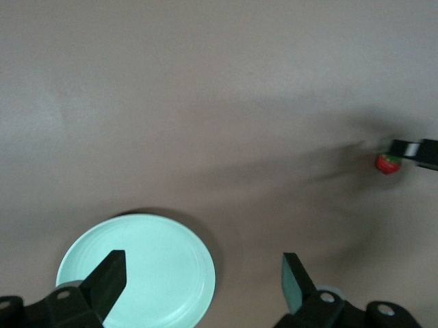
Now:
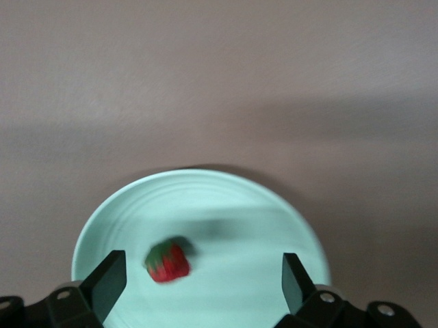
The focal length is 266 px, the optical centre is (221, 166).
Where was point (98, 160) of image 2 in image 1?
[66, 215]
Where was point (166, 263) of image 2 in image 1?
hidden
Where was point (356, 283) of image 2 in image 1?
[233, 263]
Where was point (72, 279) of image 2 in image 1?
hidden
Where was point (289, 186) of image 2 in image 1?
[187, 214]
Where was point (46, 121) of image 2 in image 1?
[26, 195]
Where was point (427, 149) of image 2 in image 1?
[256, 186]
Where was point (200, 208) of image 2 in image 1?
[136, 235]
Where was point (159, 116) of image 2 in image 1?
[105, 184]
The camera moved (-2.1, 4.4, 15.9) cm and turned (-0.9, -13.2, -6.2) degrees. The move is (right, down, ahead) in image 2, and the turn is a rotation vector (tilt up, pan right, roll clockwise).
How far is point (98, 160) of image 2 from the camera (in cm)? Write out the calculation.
In image 1: (66, 215)
Lens distortion: small
With the camera's turn undone = (66, 215) rotated by (0.9, 13.2, 6.2) degrees = (136, 194)
Parallax in x = 136 - 98 = 38 px
Pixels from centre = 136 - 221 = -85 px
Depth = (focal length * move right - pixels from centre * move ahead) / parallax = (266 * (-2.1) - (-85) * 15.9) / 38 = (-558.6 - (-1351.5)) / 38 = 792.9 / 38 = 20.9 cm
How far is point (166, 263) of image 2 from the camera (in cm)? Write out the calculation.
In image 1: hidden, so can't triangulate
Estimated depth ~ 19.6 cm
